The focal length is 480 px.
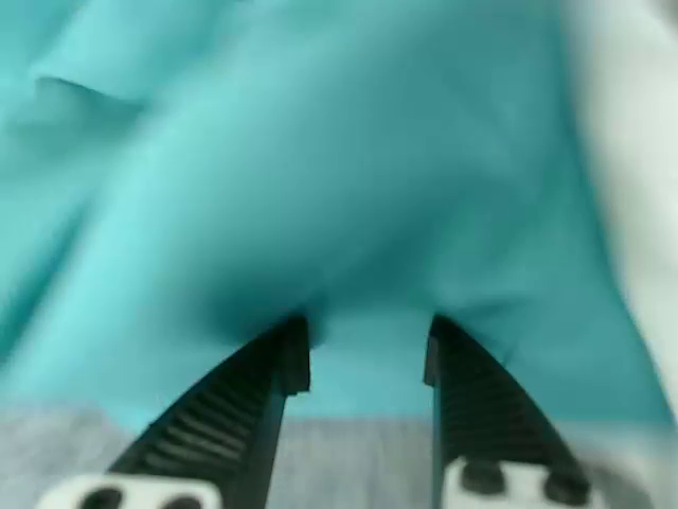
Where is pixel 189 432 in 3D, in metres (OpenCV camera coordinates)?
(-0.028, 0.033, 0.090)

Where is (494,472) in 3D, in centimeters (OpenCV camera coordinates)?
(2.5, 3.4, 7.6)

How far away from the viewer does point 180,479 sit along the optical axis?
7.9 cm

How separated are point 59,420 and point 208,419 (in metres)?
0.122

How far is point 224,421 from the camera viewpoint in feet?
0.305

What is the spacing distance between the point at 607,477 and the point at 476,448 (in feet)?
0.452

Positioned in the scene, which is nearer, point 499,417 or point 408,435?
point 499,417

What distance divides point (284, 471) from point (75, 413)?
0.082 meters

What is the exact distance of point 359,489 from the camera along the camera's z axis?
18.9cm

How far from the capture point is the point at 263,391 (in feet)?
0.341

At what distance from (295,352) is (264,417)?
1.11 inches

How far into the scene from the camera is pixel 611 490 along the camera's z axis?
18.6 centimetres

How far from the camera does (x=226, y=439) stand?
89 mm

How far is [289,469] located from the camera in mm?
186

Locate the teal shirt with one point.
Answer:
(319,191)

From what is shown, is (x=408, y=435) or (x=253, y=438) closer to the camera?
(x=253, y=438)

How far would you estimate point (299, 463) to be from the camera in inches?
7.31
